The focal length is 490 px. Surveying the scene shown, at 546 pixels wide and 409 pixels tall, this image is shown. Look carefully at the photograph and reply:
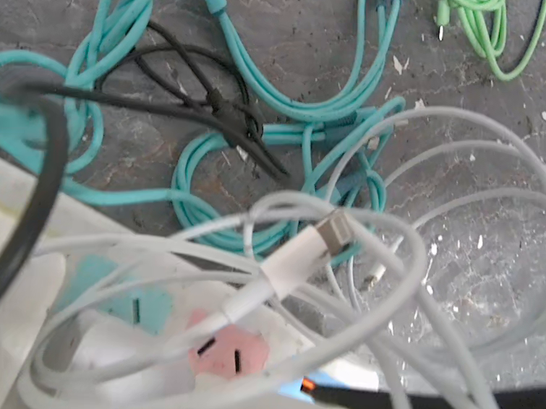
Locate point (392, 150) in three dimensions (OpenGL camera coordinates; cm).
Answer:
(6.1, 2.7, -26.5)

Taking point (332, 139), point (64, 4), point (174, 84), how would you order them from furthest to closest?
point (332, 139) → point (174, 84) → point (64, 4)

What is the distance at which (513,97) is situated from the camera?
0.323m

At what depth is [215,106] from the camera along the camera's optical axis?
0.690ft

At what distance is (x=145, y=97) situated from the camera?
0.196 metres

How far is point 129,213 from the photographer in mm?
188

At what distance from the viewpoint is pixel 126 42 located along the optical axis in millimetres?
171

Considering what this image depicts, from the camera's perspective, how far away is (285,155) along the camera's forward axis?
0.754ft

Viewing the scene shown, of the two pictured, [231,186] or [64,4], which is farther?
[231,186]

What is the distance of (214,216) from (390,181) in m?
0.104

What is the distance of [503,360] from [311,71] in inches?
7.44

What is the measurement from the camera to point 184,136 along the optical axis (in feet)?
0.667

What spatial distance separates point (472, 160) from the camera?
0.975 feet

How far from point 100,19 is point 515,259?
263 millimetres

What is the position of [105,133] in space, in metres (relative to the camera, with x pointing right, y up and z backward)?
(-0.067, 0.027, -0.185)

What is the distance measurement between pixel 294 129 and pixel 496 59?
0.142 metres

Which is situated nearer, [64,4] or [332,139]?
[64,4]

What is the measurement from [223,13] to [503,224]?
0.203 meters

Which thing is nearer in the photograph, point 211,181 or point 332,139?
point 211,181

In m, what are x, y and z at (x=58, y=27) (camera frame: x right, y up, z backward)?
(-0.084, 0.065, -0.179)

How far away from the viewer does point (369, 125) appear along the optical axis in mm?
246

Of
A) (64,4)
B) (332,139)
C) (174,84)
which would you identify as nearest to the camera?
(64,4)

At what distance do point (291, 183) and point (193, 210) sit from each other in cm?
5.3
